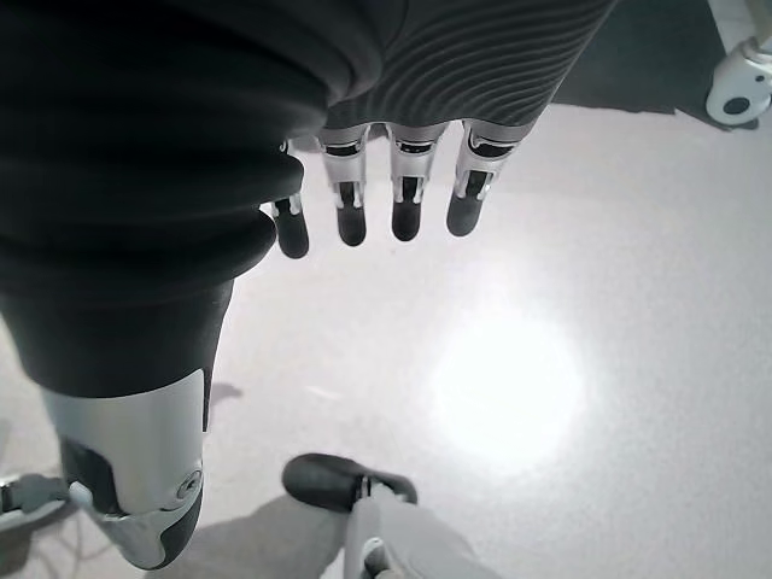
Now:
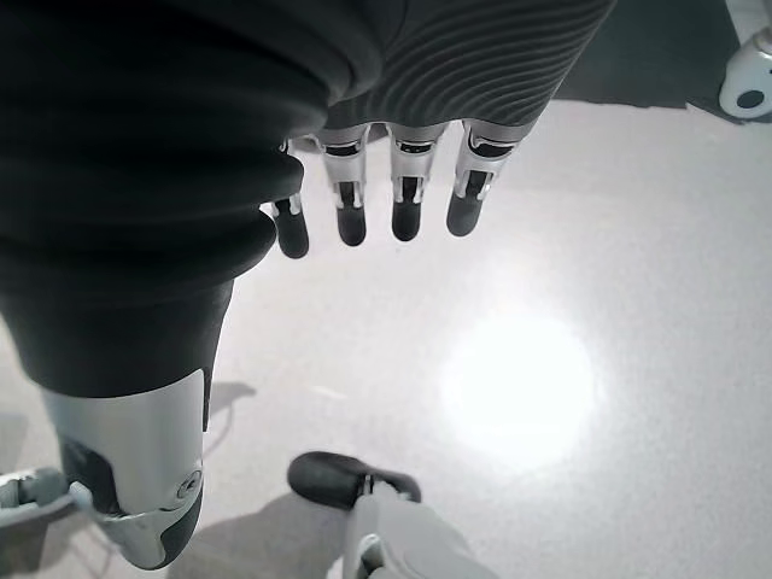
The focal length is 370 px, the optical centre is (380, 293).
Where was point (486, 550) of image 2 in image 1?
[482, 551]
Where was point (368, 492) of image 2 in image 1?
[366, 495]
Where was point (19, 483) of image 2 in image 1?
[3, 490]
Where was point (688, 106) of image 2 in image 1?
[676, 112]
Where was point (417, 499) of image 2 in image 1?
[414, 501]
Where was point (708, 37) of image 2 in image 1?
[696, 47]
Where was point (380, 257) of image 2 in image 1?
[378, 257]
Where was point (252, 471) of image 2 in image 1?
[246, 474]
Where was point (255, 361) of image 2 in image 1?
[249, 362]
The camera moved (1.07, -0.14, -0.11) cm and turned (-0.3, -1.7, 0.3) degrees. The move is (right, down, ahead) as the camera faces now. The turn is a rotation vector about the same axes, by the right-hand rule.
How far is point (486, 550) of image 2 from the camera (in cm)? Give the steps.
Same point in image 1: (482, 551)
Lens distortion: small
Corrected for the turn = (482, 551) rotated by (0.3, 1.7, -0.3) degrees = (495, 550)
Parallax in x = 495 - 486 = 9 px, too small to triangulate
Depth by eye ≈ 46.4 cm
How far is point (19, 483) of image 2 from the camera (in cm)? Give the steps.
Same point in image 1: (3, 490)
Lens distortion: small
Corrected for the turn = (3, 490) rotated by (0.3, 1.7, -0.3) degrees = (27, 484)
Parallax in x = 27 - 19 = 8 px, too small to triangulate
Depth by eye ≈ 42.5 cm
